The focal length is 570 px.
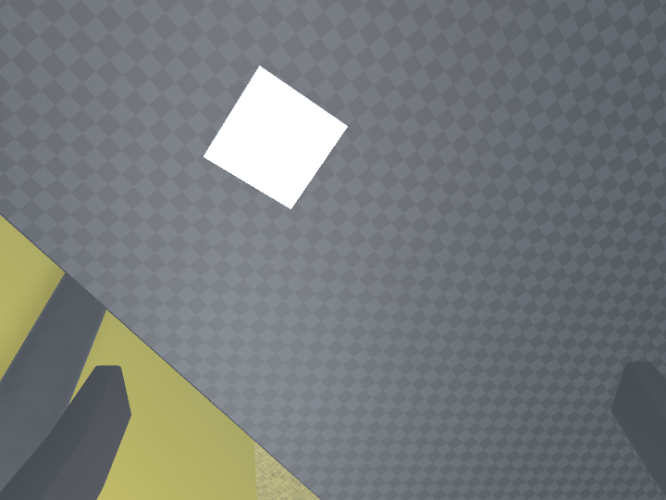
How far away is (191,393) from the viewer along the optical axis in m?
1.161

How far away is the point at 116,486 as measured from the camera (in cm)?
81.2

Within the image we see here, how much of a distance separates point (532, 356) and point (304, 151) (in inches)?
9.41

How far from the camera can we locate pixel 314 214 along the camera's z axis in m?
0.362

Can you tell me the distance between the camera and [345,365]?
41.3cm

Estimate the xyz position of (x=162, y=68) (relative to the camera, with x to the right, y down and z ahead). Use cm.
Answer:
(-9.3, -9.9, 31.4)

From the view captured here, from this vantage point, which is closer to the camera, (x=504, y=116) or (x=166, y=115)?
(x=166, y=115)

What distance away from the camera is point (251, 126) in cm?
32.9

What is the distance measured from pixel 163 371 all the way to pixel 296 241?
0.849 meters

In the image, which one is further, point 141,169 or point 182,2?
point 141,169

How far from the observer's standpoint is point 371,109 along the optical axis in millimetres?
341

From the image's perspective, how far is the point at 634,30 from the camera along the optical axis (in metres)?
0.347

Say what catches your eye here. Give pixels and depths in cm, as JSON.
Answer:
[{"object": "tile", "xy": [275, 138], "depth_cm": 33.4}]

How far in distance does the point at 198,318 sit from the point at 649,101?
12.76 inches

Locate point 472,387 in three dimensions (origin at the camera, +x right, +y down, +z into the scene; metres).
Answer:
(0.107, 0.105, 0.440)

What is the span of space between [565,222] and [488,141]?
86 mm

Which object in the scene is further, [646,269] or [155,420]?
[155,420]

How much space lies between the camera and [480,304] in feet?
1.346
